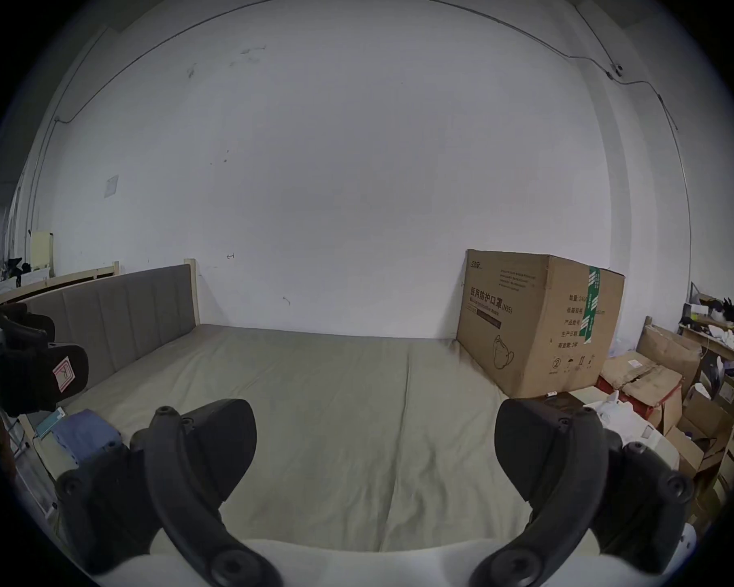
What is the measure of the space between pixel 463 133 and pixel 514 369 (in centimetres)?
116.2

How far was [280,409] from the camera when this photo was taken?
22.06 inches

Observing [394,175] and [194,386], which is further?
[394,175]

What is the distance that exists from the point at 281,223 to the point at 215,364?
726 mm

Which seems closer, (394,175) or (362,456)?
(362,456)

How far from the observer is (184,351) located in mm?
772

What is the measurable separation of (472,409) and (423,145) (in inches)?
46.49

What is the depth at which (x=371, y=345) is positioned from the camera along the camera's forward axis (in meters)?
1.060

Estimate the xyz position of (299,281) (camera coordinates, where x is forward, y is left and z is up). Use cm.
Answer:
(112.9, 34.1, 6.3)

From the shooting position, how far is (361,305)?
3.803 feet

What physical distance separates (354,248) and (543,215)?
44.04 inches

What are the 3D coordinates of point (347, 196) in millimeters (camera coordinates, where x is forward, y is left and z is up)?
(1054, 98, 471)

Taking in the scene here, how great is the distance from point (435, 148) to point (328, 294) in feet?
3.056

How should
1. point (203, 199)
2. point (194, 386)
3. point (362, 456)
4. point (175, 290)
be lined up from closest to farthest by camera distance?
point (362, 456)
point (194, 386)
point (175, 290)
point (203, 199)

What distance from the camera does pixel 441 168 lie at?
1020mm

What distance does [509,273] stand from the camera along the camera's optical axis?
2.462ft

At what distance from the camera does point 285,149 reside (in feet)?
3.255

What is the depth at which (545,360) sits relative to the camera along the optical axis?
1.941ft

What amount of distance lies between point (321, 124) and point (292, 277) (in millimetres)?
819

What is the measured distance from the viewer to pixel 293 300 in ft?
3.761

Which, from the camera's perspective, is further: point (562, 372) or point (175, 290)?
point (175, 290)

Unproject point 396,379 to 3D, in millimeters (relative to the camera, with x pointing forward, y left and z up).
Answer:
(770, -102, -302)

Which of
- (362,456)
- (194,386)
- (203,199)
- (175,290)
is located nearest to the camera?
(362,456)
